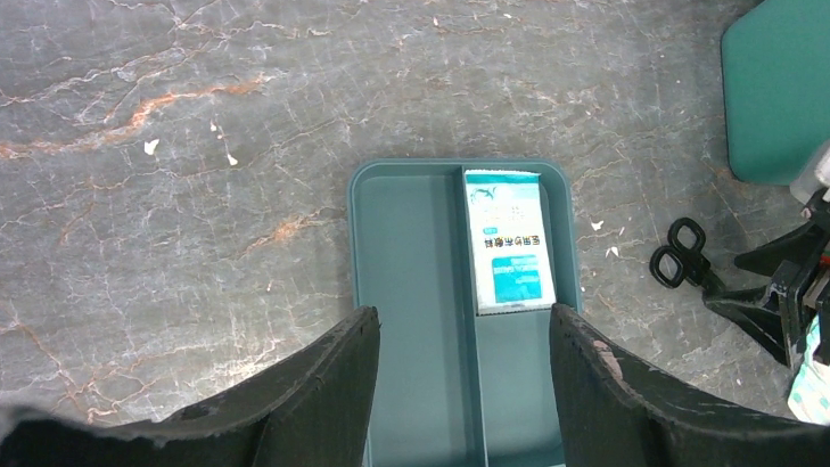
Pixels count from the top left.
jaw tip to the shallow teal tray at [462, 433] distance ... 222mm.
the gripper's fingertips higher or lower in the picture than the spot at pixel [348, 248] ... Lower.
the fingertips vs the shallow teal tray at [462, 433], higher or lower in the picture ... Higher.
